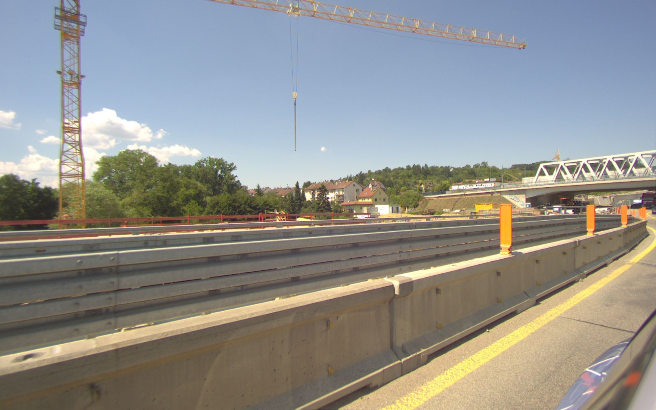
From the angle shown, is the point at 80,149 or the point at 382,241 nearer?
the point at 382,241

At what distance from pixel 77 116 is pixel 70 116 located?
83 cm

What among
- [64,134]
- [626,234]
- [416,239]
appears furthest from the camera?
[64,134]

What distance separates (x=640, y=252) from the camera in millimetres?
10410

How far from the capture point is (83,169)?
34.2 metres

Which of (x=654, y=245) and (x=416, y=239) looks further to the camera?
(x=654, y=245)

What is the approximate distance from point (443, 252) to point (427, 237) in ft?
1.67

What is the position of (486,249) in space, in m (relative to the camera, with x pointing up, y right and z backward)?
(-0.94, 3.30, -6.86)

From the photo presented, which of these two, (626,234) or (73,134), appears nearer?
(626,234)

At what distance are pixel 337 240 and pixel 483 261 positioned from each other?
5.50 m

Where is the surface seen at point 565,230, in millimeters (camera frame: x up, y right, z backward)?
(-829, 7103, -9971)

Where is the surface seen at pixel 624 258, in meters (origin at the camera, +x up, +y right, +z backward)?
(-1.53, 8.38, -9.43)

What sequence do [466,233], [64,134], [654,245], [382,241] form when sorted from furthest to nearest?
1. [64,134]
2. [654,245]
3. [466,233]
4. [382,241]

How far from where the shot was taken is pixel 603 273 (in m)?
7.30

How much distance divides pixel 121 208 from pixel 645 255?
7358 cm

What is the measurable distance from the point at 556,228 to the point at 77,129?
40.6 m

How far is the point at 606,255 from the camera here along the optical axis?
27.4 ft

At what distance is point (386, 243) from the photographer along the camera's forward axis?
4.98 m

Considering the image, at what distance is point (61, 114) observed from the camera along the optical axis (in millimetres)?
33326

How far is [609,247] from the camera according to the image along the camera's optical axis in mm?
9020

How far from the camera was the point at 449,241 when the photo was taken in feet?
19.7

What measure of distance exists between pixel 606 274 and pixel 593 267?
26cm

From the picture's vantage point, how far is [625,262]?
344 inches
